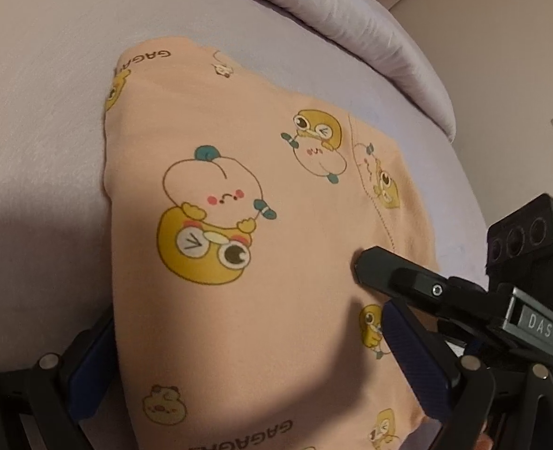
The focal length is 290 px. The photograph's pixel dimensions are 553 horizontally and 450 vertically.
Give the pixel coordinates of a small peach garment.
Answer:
[263, 288]

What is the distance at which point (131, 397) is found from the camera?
64mm

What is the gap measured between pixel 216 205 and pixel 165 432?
0.231ft

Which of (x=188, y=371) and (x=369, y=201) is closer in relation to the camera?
(x=188, y=371)

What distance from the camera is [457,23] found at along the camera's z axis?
0.749 metres

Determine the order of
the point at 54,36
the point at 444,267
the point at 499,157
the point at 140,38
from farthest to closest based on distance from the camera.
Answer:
the point at 499,157, the point at 444,267, the point at 140,38, the point at 54,36

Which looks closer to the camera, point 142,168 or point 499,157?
point 142,168

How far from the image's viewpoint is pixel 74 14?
3.89 inches

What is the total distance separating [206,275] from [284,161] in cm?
5.9

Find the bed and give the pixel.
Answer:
(5,99)

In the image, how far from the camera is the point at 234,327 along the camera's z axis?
3.07 inches

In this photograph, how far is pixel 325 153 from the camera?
0.138 m

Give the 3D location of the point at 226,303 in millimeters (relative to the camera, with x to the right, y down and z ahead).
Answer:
(-14, 22, 78)

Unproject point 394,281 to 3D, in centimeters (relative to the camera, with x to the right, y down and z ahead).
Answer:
(5.0, 2.4, 11.2)

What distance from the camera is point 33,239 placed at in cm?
6.7

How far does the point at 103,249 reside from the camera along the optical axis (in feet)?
0.270

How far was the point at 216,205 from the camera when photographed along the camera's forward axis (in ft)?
0.282

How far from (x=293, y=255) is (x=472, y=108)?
3.547ft

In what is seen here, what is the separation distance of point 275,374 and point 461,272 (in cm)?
32.0
